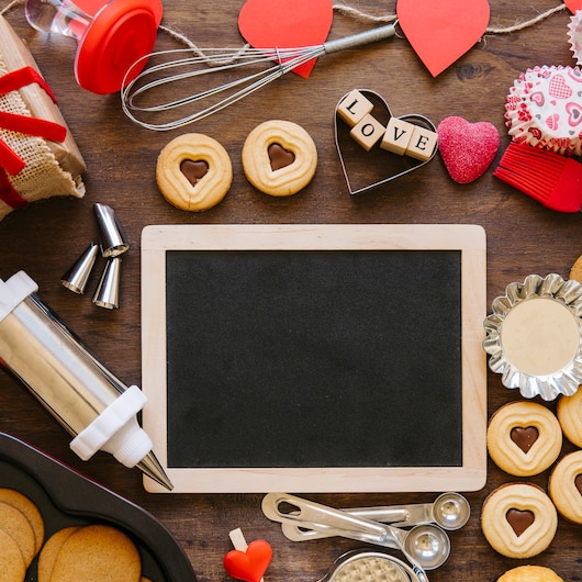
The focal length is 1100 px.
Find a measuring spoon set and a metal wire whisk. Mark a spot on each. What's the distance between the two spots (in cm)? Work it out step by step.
Measuring spoon set: at (376, 525), depth ~ 76.0 cm
Metal wire whisk: at (222, 64), depth ~ 77.0 cm
Offset in the image plane ~ 33.7 cm
Depth offset = 77.0 - 76.0 = 1.0 cm
Distance = sqrt(offset in the image plane**2 + depth offset**2) = sqrt(33.7**2 + 1.0**2) = 33.7 cm
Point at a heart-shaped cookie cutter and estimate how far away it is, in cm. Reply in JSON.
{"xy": [377, 156], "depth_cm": 76.6}
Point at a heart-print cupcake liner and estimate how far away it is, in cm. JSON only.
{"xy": [556, 110], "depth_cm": 74.9}
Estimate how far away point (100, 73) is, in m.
0.730
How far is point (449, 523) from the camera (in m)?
0.761
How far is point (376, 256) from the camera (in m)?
0.764
